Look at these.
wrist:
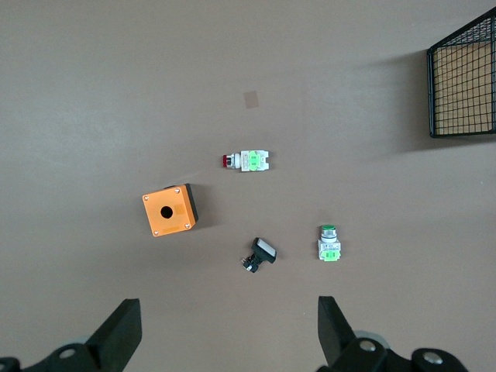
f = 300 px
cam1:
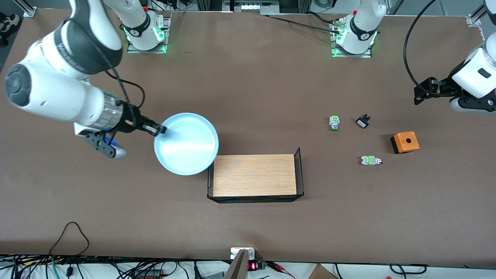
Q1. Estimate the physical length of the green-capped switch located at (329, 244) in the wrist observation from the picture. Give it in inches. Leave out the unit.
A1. 2.7

